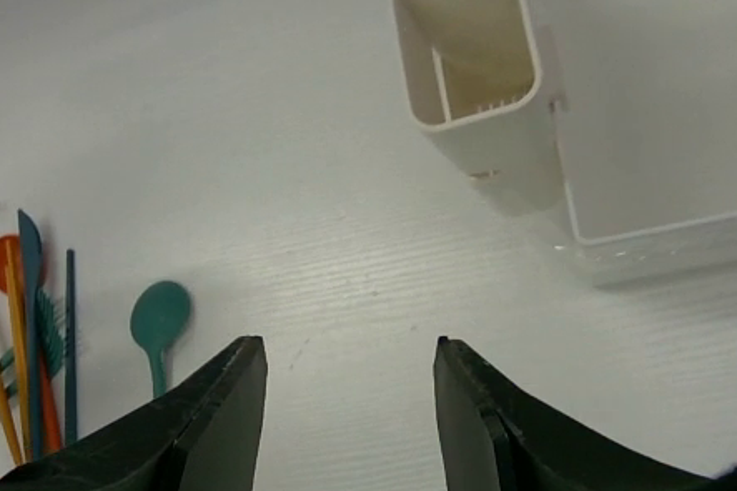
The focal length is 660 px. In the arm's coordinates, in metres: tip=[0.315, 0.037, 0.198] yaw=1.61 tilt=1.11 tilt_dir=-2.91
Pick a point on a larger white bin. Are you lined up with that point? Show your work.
Larger white bin: pixel (686, 80)
Where the gripper would land if lowered straight down: (494, 380)
Gap right in the picture ~ 0.102 m
Gap up in the picture ~ 0.142 m
Picture right, in the arm's axes = (cos(yaw), sin(yaw)) = (cos(1.61), sin(1.61)) = (-0.039, 0.999)
Picture up, in the arm's axes = (-sin(yaw), cos(yaw)) = (-0.999, -0.039)
Move = gap right * picture right + gap up * picture up = 0.102 * (-0.039, 0.999) + 0.142 * (-0.999, -0.039) = (-0.146, 0.096) m
Target = tip + move = (0.315, 0.037) + (-0.146, 0.096) = (0.169, 0.133) m
Distance to move = sqrt((-0.146)**2 + 0.096**2) = 0.175 m
Lined up (within 0.02 m)? 0.175 >= 0.02, so no
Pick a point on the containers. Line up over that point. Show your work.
Containers: pixel (469, 47)
Where the gripper would land if lowered straight down: (494, 380)
Gap right in the picture ~ 0.013 m, after correcting for the viewing angle (in raw pixels, the point is left of the landing spot)
Gap up in the picture ~ 0.131 m
Picture right, in the arm's axes = (cos(yaw), sin(yaw)) = (cos(1.61), sin(1.61)) = (-0.039, 0.999)
Picture up, in the arm's axes = (-sin(yaw), cos(yaw)) = (-0.999, -0.039)
Move = gap right * picture right + gap up * picture up = 0.013 * (-0.039, 0.999) + 0.131 * (-0.999, -0.039) = (-0.131, 0.008) m
Target = tip + move = (0.315, 0.037) + (-0.131, 0.008) = (0.184, 0.045) m
Distance to move = sqrt((-0.131)**2 + 0.008**2) = 0.131 m
Already lined up (within 0.02 m)? 0.131 >= 0.02, so no
